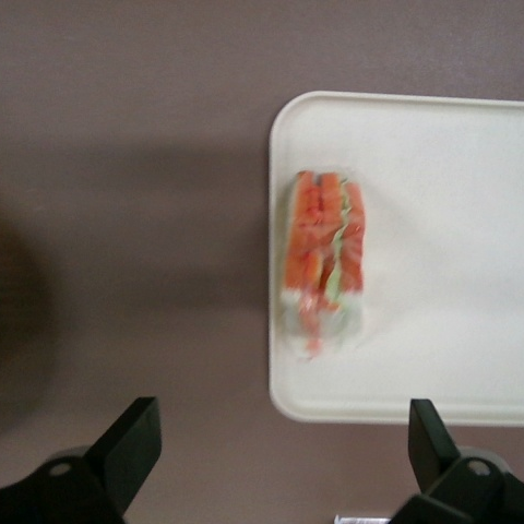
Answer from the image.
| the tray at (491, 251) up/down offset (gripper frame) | 3.6 cm up. |
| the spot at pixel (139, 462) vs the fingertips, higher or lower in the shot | Lower. |
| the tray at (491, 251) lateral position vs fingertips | 14.8 cm to the right. |
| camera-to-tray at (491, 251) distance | 33.1 cm. |
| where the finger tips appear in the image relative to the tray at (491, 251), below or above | Below. |
